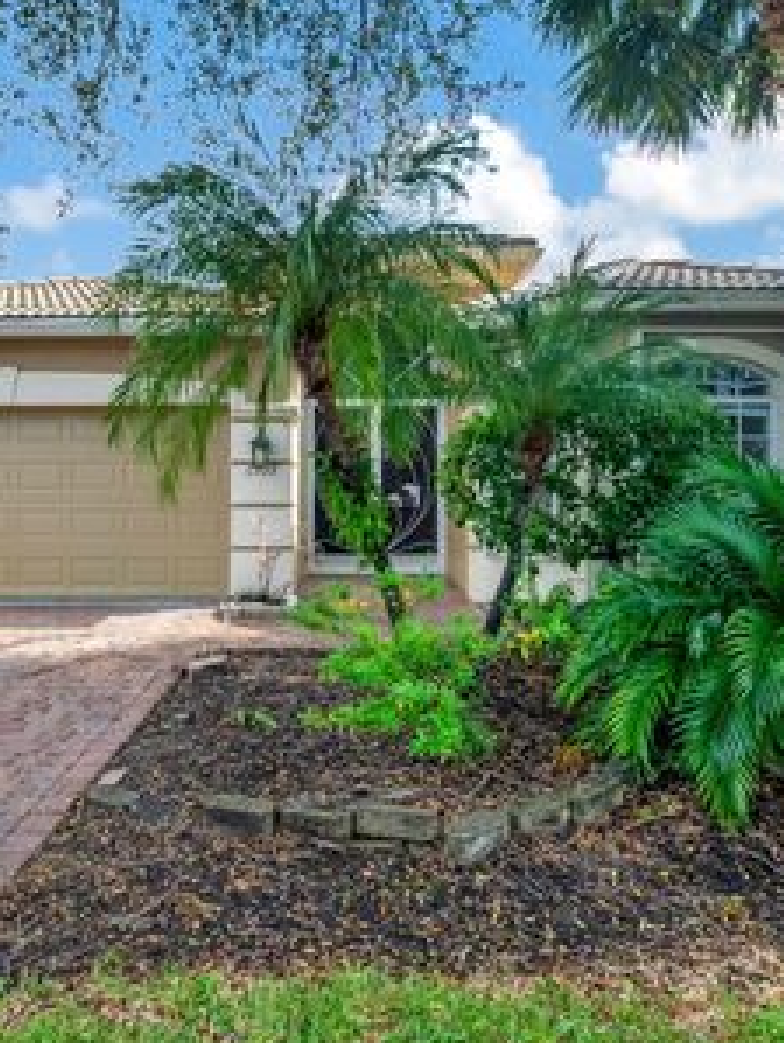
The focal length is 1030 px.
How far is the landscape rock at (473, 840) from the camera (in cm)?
398.6
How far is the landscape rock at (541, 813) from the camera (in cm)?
417.0
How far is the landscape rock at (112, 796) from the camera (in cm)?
482.0
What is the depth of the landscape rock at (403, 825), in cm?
407.4
